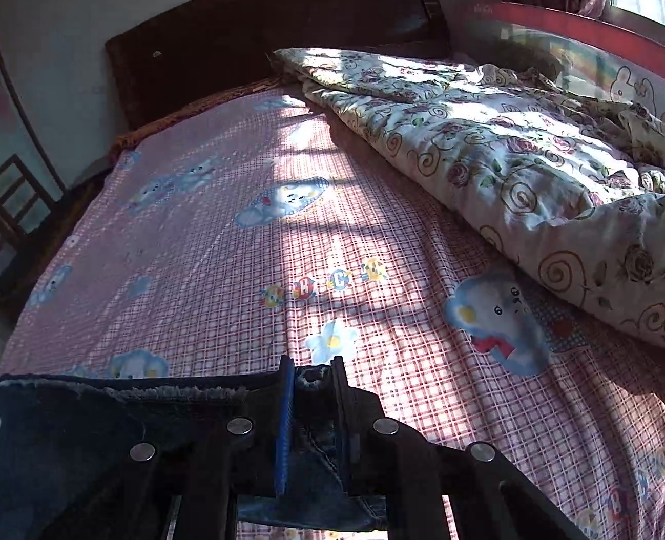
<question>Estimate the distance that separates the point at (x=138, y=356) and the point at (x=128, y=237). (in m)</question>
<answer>roughly 0.364 m</answer>
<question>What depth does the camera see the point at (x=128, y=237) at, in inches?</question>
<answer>24.0 in, roughly.</answer>
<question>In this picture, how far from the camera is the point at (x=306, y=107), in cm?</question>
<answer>That's 89.7 cm.</answer>
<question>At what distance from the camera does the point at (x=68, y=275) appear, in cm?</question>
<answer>The depth is 57.1 cm.</answer>
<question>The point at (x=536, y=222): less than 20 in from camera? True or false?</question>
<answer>True</answer>
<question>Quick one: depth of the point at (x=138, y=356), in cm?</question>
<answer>It's 37.0 cm away.</answer>
